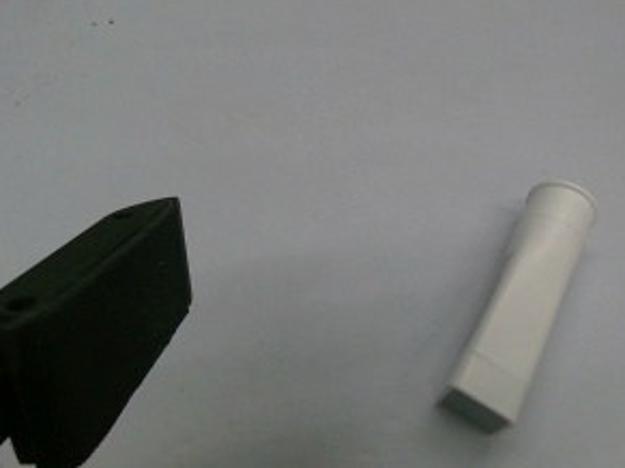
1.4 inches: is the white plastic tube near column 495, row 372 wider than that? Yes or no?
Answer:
no
